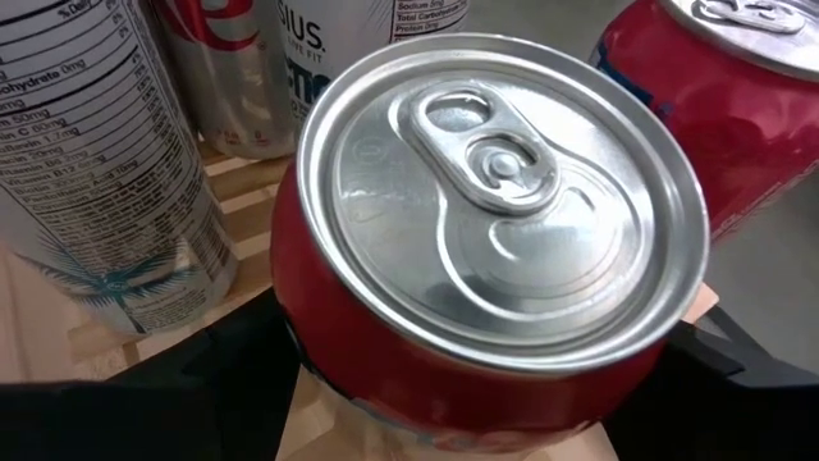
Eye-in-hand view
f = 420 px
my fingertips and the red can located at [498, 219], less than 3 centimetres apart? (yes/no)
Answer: No.
